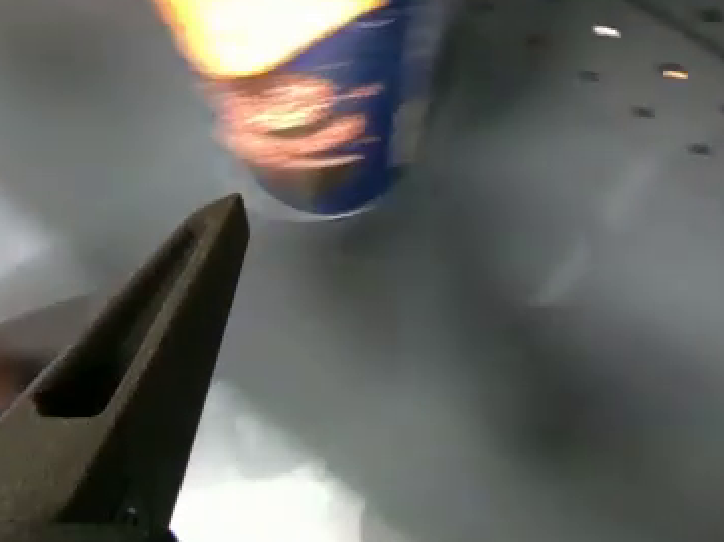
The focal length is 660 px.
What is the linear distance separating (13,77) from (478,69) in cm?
19.1

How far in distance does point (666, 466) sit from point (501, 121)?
13.8 cm

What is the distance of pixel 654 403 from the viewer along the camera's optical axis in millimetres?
213

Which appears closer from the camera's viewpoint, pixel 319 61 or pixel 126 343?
pixel 126 343

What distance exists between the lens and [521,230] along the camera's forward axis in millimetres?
236

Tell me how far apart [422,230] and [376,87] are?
0.063 metres

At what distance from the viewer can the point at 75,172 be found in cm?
26.4

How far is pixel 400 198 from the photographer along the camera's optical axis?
0.245 metres

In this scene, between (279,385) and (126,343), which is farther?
(279,385)

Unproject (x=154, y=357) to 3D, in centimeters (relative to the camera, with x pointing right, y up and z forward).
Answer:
(-2.6, -1.1, 8.9)

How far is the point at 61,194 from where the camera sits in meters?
0.261

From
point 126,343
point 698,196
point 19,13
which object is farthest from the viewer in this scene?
point 19,13

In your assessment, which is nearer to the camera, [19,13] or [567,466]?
[567,466]

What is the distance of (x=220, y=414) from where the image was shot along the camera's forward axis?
222mm

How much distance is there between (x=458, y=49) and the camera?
26.3cm

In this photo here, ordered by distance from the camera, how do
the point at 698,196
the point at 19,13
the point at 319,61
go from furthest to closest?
1. the point at 19,13
2. the point at 698,196
3. the point at 319,61

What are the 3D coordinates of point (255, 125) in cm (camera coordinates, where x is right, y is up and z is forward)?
(-3.2, 4.5, 21.1)

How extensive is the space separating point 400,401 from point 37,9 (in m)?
0.239

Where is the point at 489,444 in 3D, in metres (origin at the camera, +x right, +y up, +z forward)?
(0.042, -0.056, 0.212)

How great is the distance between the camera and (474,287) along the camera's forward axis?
23.1 cm

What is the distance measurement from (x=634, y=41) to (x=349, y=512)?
17.8 cm

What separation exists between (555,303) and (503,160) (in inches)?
2.31

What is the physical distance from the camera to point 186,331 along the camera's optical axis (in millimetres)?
99
